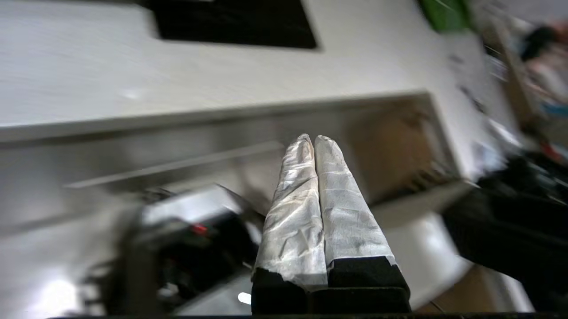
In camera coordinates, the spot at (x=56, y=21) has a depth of 31 centimetres.
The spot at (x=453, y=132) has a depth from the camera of 70 centimetres.
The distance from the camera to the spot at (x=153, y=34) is 37 centimetres.
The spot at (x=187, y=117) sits 37 centimetres from the camera.
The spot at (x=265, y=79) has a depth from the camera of 45 centimetres.
